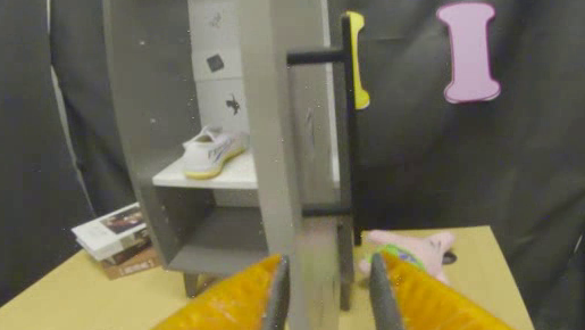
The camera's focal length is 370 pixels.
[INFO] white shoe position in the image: (212, 151)
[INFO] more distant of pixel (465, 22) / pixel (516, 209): Pixel (516, 209)
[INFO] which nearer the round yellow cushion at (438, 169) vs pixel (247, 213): Not in frame
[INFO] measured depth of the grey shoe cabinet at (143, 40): 630 millimetres
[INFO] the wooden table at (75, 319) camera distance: 710 millimetres
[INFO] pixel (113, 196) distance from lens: 1334 millimetres
